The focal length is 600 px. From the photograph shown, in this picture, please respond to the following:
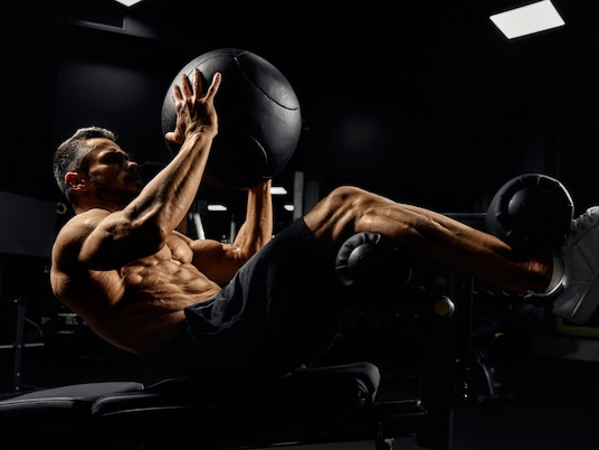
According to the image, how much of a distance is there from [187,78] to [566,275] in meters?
1.10

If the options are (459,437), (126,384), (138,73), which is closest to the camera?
(126,384)

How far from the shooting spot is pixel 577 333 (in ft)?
22.6

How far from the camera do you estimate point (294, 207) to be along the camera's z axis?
21.7 ft

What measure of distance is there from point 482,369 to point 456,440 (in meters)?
1.21

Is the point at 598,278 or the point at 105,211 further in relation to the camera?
the point at 105,211

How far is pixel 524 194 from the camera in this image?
1.29 m

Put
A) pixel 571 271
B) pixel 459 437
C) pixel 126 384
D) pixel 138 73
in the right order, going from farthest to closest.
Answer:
1. pixel 138 73
2. pixel 459 437
3. pixel 126 384
4. pixel 571 271

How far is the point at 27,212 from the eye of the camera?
3.93m

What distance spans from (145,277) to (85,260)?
261 millimetres

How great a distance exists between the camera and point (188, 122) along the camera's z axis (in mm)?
1560

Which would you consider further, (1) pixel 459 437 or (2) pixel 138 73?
(2) pixel 138 73

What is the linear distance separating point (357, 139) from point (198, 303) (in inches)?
210

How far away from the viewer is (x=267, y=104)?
1.67m

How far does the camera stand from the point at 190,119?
1.56 meters

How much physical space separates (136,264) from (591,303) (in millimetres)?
1190

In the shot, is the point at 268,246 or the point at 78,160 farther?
the point at 78,160

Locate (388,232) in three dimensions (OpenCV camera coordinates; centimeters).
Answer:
(20, 2, 133)

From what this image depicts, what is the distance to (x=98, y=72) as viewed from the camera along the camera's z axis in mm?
5748

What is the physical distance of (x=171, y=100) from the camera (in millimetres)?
1700

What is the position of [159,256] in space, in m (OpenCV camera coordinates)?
(-0.42, 0.09, 1.78)

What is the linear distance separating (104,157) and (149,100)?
170 inches

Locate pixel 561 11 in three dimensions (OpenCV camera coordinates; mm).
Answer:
(2373, -1928, 5321)
